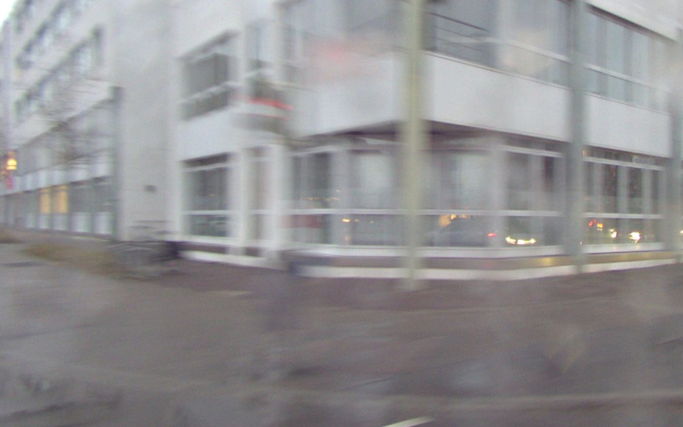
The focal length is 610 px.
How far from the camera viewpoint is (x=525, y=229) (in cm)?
1377

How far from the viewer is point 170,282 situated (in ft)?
43.1

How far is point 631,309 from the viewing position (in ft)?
31.1

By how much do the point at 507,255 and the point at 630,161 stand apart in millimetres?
6042

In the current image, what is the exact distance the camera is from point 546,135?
47.7ft

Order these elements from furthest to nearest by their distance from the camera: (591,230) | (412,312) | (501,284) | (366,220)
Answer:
1. (591,230)
2. (366,220)
3. (501,284)
4. (412,312)

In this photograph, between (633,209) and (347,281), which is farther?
(633,209)

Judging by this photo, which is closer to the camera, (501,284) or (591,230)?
(501,284)

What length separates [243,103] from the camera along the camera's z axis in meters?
17.8

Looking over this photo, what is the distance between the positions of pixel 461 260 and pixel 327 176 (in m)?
4.12

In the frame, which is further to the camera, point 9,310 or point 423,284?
point 423,284

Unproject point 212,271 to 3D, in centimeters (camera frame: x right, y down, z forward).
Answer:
(-319, 139, 1547)

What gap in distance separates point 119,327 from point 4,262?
12293 millimetres

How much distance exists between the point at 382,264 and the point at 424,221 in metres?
1.41

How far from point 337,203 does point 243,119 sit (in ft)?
16.6

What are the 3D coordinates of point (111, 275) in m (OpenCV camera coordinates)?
(-5.21, 1.37, 14.45)

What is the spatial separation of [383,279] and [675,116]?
1130 cm

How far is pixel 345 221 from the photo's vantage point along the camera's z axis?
14.2 metres

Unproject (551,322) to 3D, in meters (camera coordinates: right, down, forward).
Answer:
(3.05, 1.52, 8.61)

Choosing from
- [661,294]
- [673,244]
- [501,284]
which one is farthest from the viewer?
[673,244]

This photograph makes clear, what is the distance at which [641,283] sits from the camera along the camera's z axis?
12.7 m

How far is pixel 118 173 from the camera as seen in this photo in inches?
1154

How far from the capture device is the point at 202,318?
9.21 meters
